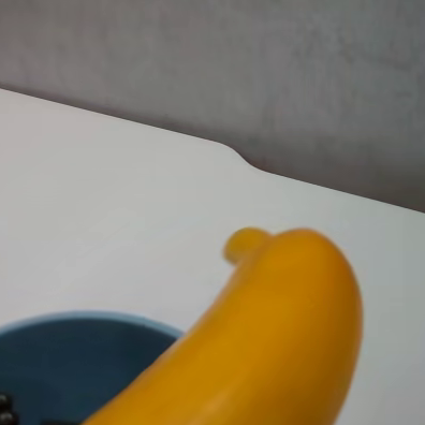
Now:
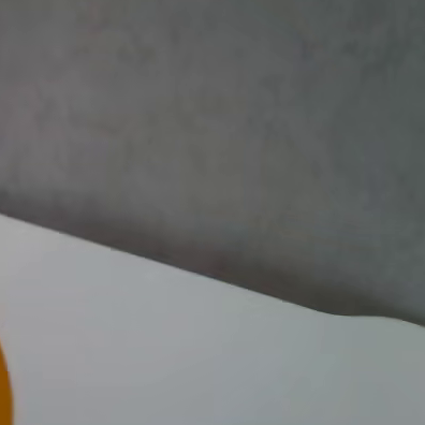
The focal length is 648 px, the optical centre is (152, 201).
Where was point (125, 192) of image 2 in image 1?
[416, 137]
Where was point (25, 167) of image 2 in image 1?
[283, 113]
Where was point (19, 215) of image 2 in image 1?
[278, 164]
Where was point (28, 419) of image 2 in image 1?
out of view
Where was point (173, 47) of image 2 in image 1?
out of view
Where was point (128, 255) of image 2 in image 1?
out of view
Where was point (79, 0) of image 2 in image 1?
out of view
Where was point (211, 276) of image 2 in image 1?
out of view
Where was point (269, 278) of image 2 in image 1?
out of view
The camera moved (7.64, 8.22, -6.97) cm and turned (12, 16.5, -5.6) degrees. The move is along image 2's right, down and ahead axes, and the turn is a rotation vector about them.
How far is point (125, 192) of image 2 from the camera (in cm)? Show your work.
Same point in image 1: (416, 137)
Lens distortion: small
Corrected for the turn = (416, 137) rotated by (-12, -16.5, 5.6) degrees = (215, 289)
Shift in y = 289 − 192 = 97 px
Pixels from centre = 289 − 201 = 88 px
Depth = (focal length × move down − pixels from centre × move ahead) ÷ shift = (648 × 8.22 − 88 × (-6.97)) ÷ 97 = (5326.56 − (-613.36)) ÷ 97 = 5939.92 ÷ 97 = 61.2 cm
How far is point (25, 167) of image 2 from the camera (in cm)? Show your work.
Same point in image 1: (283, 113)
Lens distortion: small
Corrected for the turn = (283, 113) rotated by (-12, -16.5, 5.6) degrees = (95, 254)
Shift in y = 254 − 167 = 87 px
Pixels from centre = 254 − 201 = 53 px
Depth = (focal length × move down − pixels from centre × move ahead) ÷ shift = (648 × 8.22 − 53 × (-6.97)) ÷ 87 = (5326.56 − (-369.41)) ÷ 87 = 5695.97 ÷ 87 = 65.5 cm
